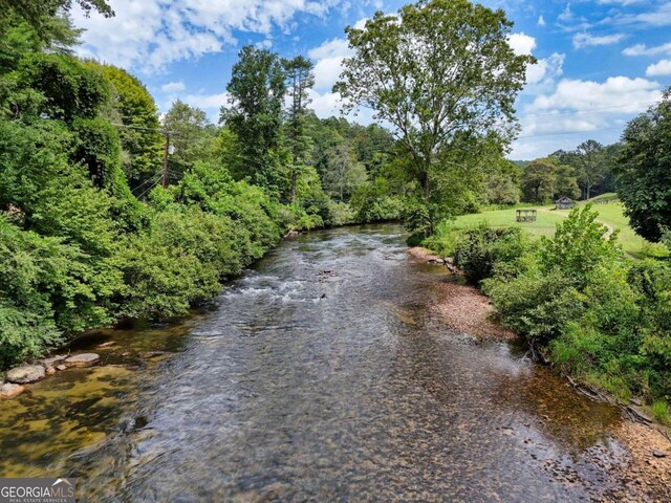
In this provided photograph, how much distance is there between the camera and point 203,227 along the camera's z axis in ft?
52.0

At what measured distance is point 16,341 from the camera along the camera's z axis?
7133 millimetres

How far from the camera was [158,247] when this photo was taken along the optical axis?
12.0m

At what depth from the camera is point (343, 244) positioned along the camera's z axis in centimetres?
2825

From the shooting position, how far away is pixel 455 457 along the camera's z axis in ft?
18.9

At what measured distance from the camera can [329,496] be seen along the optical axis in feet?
16.4

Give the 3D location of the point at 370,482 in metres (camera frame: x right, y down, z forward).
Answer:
(0.50, 3.30, 5.23)

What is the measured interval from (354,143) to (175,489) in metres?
69.1

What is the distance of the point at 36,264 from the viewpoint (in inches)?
318

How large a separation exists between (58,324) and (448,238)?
20.7 m

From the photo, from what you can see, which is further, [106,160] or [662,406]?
[106,160]

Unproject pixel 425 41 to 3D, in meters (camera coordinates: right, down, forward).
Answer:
(5.94, -13.92, 24.28)

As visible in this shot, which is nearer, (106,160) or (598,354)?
(598,354)

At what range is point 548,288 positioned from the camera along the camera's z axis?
9.76 metres

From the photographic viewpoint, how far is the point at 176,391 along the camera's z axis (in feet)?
25.1

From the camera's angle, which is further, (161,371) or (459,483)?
(161,371)

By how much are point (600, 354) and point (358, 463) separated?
20.1 ft

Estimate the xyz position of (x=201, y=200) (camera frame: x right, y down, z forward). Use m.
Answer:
(-7.62, -2.90, 20.91)

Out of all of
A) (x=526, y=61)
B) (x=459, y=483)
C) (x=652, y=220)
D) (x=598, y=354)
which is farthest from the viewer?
(x=526, y=61)

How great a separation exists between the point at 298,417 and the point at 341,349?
319cm

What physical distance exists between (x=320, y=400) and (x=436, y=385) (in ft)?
8.57

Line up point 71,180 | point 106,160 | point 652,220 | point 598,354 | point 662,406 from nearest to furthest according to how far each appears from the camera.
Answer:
point 662,406
point 598,354
point 71,180
point 106,160
point 652,220

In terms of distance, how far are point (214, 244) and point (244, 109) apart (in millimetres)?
27574
